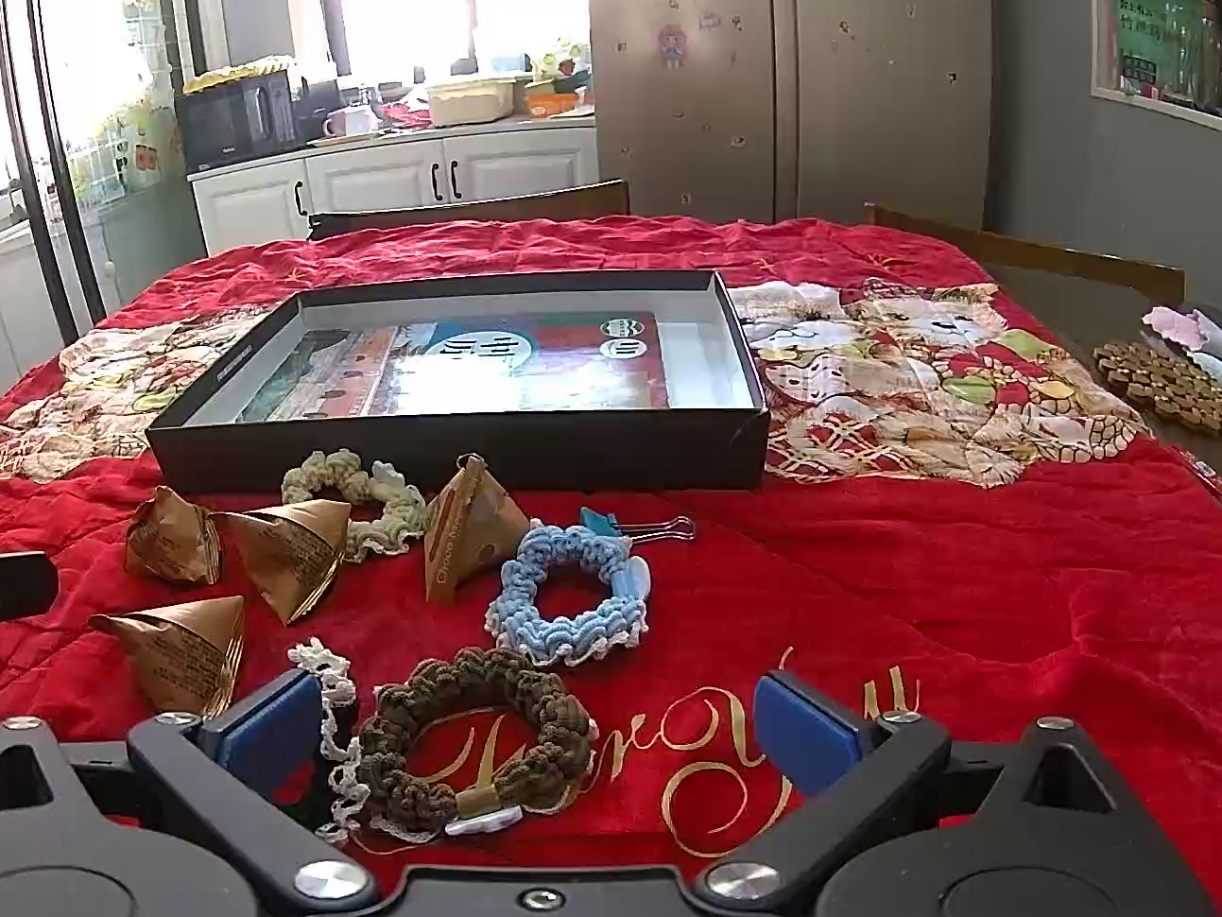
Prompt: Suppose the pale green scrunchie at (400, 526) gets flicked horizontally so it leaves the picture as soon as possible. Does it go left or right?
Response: left

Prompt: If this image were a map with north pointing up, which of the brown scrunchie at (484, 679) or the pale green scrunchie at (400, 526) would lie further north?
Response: the pale green scrunchie

